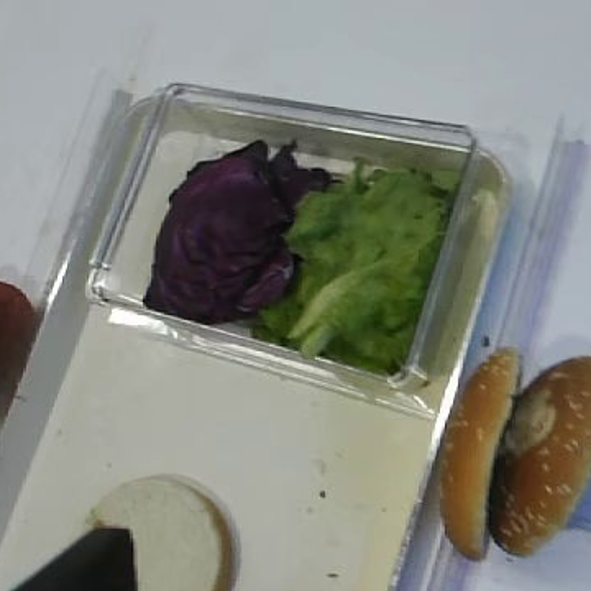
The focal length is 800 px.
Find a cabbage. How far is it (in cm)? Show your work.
Location: (222, 263)
Edges: (198, 320), (267, 146)
Size in the image = √((267 − 198)² + (320 − 146)²) = 187 px
Actual size ≈ 10.7 cm
Depth = focal length × actual size / size in the image = 800 × 10.7 / 187 = 45.8 cm
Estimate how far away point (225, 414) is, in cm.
46.0
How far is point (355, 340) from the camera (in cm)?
40.1
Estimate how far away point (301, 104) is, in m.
0.451
